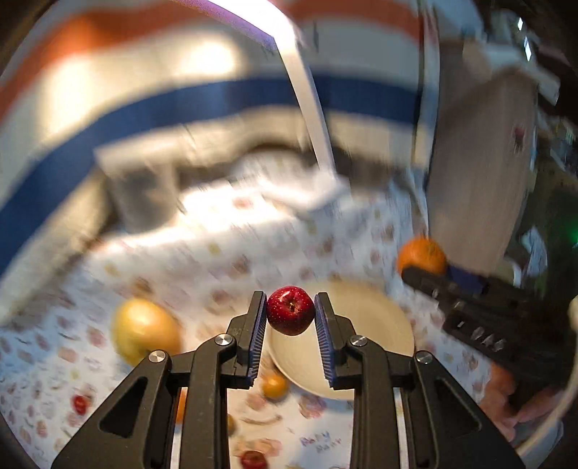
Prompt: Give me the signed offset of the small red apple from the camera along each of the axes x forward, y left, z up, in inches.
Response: (4.3, 0.0, -1.5)

